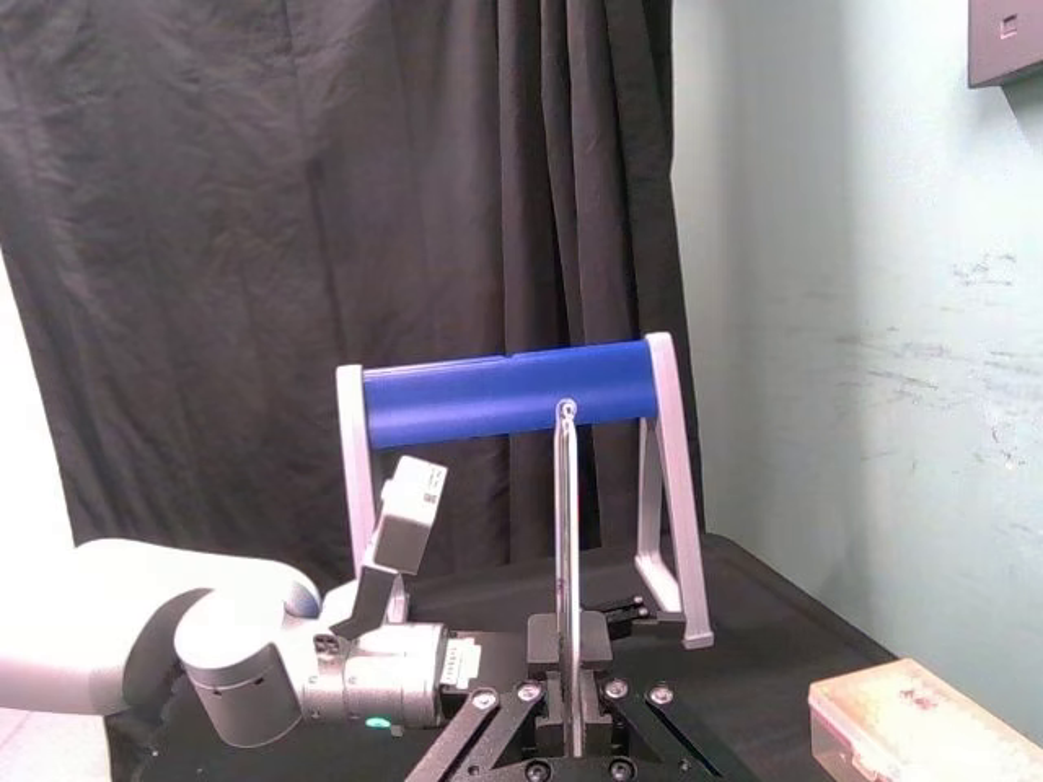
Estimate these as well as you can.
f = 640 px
the blue horizontal bar estimated length (centimeters) ... 25.5
range to the blue horizontal bar (centimeters) ... 56.7
width across the blue horizontal bar (centimeters) ... 6.6
